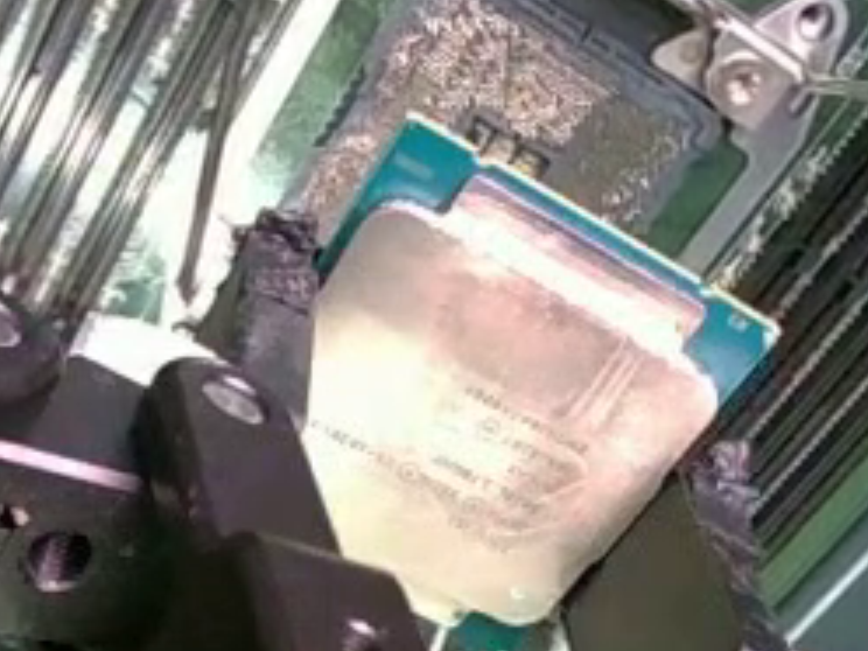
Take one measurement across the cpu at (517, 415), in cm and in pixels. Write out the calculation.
True size ≈ 4.2 cm
Opposite edges: (317, 295), (650, 495)
Apparent size = sqrt((650 - 317)^2 + (495 - 295)^2) = 388 px
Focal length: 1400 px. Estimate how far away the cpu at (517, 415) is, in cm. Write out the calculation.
Depth = focal length * true size / apparent size = 1400 * 4.2 / 388 = 15.2 cm
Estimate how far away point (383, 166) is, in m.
0.136
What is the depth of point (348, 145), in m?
0.212
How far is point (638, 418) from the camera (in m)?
0.145
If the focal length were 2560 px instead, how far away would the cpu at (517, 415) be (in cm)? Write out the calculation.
Depth = focal length * true size / apparent size = 2560 * 4.2 / 388 = 27.7 cm
